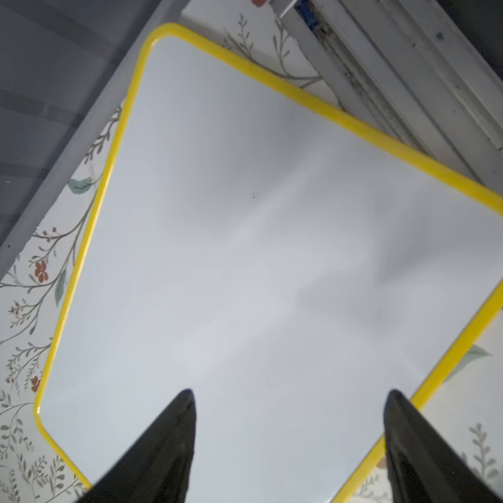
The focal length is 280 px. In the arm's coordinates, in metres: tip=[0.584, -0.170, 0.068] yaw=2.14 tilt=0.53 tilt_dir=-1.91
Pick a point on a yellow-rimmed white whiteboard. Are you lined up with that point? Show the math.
Yellow-rimmed white whiteboard: at (295, 259)
Where the gripper would land: (326, 352)
Error right in the picture ≈ -0.015 m
Error up in the picture ≈ 0.043 m
Picture right, in the arm's axes = (cos(yaw), sin(yaw)) = (cos(2.14), sin(2.14)) = (-0.539, 0.842)
Picture up, in the arm's axes = (-sin(yaw), cos(yaw)) = (-0.842, -0.539)
Move = error right * picture right + error up * picture up = -0.015 * (-0.539, 0.842) + 0.043 * (-0.842, -0.539) = (-0.028, -0.036) m
New position = tip + move = (0.584, -0.170) + (-0.028, -0.036) = (0.556, -0.206) m
Length of the move = sqrt((-0.028)^2 + (-0.036)^2) = 0.046 m
Lined up (within 0.02 m)? 0.046 >= 0.02, so no
